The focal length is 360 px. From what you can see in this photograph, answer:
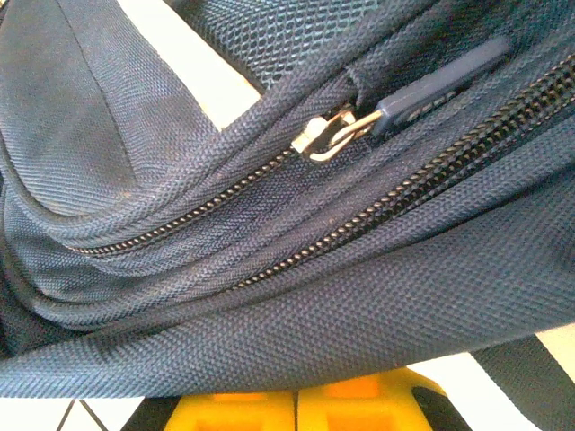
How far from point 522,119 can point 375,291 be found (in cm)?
5.0

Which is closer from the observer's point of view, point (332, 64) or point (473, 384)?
point (332, 64)

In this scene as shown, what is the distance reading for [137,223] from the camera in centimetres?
9.1

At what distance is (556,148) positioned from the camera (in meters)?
0.075

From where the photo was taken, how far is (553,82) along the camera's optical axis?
0.074m

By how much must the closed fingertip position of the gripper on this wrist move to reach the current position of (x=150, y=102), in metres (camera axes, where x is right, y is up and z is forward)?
(-0.044, 0.070, 0.014)

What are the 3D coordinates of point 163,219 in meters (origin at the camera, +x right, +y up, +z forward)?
(-0.031, 0.000, 0.090)

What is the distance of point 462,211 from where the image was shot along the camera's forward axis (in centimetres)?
7.9

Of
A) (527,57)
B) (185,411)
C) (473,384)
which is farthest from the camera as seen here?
(473,384)

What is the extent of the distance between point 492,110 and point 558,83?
0.043 ft

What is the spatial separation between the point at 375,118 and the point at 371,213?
0.85 inches

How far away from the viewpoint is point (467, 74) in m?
0.080

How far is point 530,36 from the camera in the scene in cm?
7.9

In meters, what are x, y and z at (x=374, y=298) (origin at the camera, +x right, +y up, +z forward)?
(0.017, -0.016, 0.070)

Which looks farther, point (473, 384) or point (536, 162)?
point (473, 384)

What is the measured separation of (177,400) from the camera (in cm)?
6.1

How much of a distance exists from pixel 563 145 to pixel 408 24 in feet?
0.139

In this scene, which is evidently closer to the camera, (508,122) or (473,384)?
(508,122)

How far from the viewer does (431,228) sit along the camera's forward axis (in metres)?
0.080

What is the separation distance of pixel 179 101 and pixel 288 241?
0.052 metres

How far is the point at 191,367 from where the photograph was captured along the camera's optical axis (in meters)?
0.070

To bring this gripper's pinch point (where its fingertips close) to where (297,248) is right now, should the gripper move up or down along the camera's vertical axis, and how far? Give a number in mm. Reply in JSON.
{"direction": "up", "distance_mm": 27}

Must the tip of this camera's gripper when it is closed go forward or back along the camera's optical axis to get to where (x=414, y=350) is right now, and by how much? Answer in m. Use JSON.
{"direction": "back", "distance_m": 0.024}

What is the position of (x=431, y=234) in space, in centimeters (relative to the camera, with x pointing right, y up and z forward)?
(3.3, -0.4, 8.0)

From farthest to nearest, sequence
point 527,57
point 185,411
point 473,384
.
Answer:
point 473,384 > point 527,57 > point 185,411

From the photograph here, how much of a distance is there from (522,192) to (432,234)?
0.021 metres

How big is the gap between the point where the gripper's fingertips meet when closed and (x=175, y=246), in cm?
4.2
